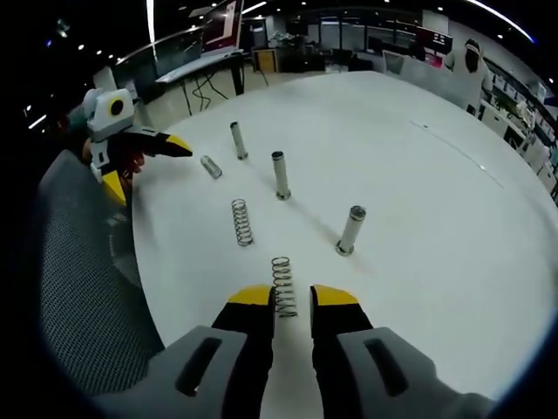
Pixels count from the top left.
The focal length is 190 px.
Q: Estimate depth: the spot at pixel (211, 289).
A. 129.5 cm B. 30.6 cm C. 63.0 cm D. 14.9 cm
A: D
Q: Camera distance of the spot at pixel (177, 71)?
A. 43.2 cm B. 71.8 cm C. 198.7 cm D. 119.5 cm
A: A
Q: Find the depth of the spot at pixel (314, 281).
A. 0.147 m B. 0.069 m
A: A
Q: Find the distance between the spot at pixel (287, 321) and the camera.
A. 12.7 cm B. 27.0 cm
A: A
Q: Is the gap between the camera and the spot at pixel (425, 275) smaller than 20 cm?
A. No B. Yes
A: B
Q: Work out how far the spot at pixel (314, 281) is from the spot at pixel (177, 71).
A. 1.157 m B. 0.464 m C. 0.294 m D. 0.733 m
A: D
